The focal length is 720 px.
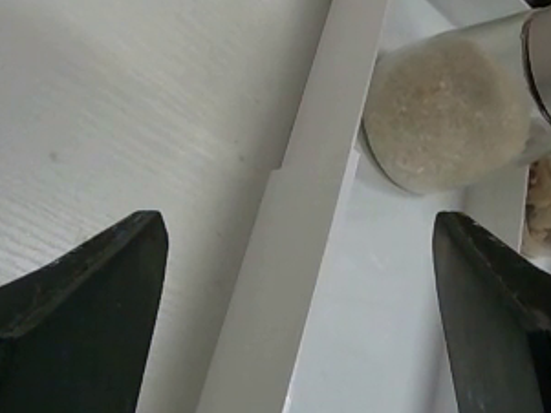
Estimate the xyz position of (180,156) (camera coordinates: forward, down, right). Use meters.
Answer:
(0.236, -0.017, -0.031)

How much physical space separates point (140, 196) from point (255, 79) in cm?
6.7

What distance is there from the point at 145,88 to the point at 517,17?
13.2cm

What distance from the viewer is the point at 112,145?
0.728 ft

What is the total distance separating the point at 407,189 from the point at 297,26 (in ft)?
0.26

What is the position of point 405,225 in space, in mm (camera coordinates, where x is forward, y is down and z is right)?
(294, 8, 54)

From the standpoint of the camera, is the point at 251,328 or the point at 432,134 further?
the point at 432,134

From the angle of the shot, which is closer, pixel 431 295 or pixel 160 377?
pixel 160 377

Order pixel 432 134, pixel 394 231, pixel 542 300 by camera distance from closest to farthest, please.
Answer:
pixel 542 300, pixel 432 134, pixel 394 231

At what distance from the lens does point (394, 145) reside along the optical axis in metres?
0.27

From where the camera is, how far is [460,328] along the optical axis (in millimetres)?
120

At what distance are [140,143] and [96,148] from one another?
0.01 m

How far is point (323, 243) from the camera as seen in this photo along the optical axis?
0.702ft

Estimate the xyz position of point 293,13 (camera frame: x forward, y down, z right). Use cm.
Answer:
(28.1, -7.7, 0.7)

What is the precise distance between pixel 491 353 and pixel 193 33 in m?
0.18

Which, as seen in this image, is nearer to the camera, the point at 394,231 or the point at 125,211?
the point at 125,211

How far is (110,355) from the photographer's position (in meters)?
0.12

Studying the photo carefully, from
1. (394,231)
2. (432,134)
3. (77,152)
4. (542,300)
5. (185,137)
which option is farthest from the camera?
(394,231)

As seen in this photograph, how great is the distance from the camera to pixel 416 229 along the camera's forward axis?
29.8 centimetres

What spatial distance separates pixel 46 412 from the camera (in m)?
0.09

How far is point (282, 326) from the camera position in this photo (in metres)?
0.21

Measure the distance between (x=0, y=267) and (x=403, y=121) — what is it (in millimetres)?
149

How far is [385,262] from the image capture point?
284 mm
